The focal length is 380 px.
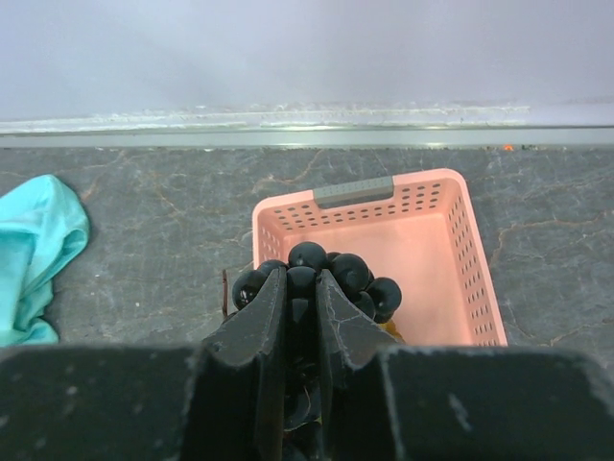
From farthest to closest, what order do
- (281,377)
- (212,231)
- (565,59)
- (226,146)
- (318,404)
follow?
1. (226,146)
2. (212,231)
3. (565,59)
4. (318,404)
5. (281,377)

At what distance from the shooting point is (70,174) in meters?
0.57

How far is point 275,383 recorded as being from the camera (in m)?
0.08

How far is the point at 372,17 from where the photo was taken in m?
0.35

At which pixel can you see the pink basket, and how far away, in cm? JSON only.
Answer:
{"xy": [422, 192], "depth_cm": 37.8}

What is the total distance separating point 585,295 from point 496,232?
0.10 meters

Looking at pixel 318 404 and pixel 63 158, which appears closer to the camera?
pixel 318 404

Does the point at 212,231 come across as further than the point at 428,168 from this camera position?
Yes

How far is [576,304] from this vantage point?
0.37 meters

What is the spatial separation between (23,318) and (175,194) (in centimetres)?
24.1

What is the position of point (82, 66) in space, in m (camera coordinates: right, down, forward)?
(-0.284, -0.209, 0.470)

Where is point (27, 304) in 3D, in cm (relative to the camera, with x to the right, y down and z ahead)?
(-35.6, 9.3, 47.1)

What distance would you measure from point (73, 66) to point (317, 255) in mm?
485

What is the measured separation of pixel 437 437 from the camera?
0.03 meters

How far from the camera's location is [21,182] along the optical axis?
23.05 inches

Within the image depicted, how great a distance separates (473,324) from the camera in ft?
1.20

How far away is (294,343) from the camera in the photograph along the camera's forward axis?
13.4 centimetres

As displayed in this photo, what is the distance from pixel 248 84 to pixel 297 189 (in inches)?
5.67
